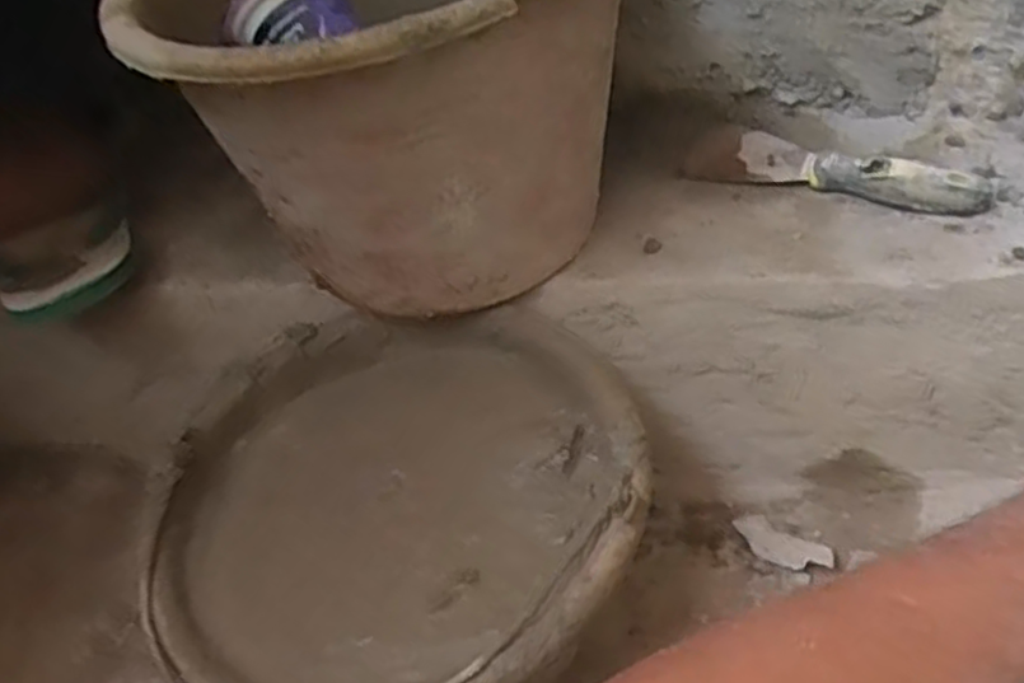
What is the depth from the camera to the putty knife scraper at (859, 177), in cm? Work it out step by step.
Opposite edges: (690, 149), (996, 194)
Physical size across the line of sight ≈ 20.5 cm
Size in the image = √((996 - 690)² + (194 - 149)²) = 309 px
Focal length ≈ 880 px
Distance from the camera = focal length × physical size / size in the image = 880 × 20.5 / 309 = 58.4 cm
